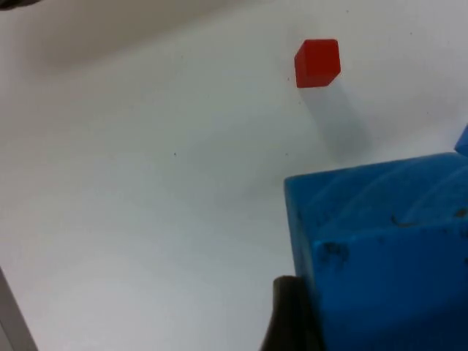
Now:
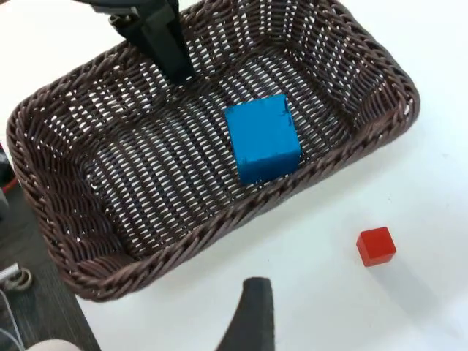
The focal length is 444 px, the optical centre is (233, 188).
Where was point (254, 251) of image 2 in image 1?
[165, 43]
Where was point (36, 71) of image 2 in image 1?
out of view
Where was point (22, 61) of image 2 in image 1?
out of view
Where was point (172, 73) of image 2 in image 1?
out of view
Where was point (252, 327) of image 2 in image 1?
on the gripper
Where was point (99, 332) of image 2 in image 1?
out of view
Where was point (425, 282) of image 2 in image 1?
[360, 117]
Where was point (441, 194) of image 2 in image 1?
[407, 17]
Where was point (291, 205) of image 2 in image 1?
out of view
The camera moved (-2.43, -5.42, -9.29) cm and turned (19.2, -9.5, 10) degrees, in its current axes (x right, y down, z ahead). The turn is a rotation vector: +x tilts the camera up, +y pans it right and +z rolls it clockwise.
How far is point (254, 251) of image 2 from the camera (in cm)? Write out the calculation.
Match in image 1: (165, 43)
Lens distortion: small
Corrected for the turn = (165, 43) rotated by (-19.2, 9.5, -10) degrees = (231, 204)
Parallax in y = 204 − 251 = -47 px
Pixels from centre = 204 − 188 = 16 px
Depth = (focal length × move down − pixels from centre × move ahead) ÷ parallax = (444 × (-5.42) − 16 × (-9.29)) ÷ (-47) = (-2406.48 − (-148.64)) ÷ (-47) = -2257.84 ÷ (-47) = 48.0 cm
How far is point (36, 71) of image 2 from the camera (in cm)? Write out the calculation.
Match in image 1: out of view, so can't triangulate
Depth ≈ 63.0 cm
